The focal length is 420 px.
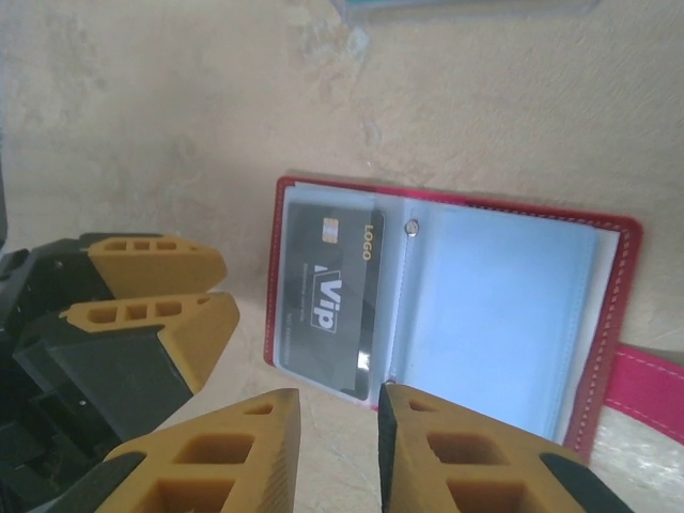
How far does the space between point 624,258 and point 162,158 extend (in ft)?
0.923

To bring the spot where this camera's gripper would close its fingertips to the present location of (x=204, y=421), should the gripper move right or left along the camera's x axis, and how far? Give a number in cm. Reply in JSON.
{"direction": "left", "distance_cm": 2.5}

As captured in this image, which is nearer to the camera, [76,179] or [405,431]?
[405,431]

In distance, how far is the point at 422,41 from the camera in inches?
6.79

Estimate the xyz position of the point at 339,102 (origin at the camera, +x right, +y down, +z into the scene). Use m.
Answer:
(0.000, -0.073, 0.201)

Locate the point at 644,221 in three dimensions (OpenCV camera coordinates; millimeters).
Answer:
(96, -10, 132)

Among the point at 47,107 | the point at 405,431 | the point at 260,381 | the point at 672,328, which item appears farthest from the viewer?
the point at 47,107

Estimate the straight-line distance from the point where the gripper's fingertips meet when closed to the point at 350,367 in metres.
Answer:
0.108

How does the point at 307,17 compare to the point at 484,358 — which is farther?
the point at 307,17

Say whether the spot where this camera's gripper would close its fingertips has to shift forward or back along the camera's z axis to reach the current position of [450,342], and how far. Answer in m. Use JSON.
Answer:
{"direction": "forward", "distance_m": 0.076}

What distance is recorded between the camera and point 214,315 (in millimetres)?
175

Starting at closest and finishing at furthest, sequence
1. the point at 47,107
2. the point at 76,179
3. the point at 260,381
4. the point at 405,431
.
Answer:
the point at 405,431
the point at 260,381
the point at 76,179
the point at 47,107

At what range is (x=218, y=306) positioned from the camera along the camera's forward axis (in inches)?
7.01

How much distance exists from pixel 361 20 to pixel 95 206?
0.984 feet

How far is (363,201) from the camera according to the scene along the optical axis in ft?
0.615

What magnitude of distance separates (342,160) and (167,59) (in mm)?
170

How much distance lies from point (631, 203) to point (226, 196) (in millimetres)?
207

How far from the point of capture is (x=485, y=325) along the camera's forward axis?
16.0cm

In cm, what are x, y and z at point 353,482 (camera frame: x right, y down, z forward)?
(0.7, 11.7, 21.4)

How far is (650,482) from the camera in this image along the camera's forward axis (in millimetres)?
136

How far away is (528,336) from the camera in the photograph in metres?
0.150

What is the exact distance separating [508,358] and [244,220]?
0.163 meters

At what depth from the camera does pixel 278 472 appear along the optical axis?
0.066 meters

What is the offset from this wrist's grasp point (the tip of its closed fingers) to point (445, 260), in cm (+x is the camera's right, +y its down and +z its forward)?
(4.2, -3.1, 7.4)

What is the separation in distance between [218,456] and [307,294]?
138mm

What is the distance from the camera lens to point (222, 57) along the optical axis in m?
0.250
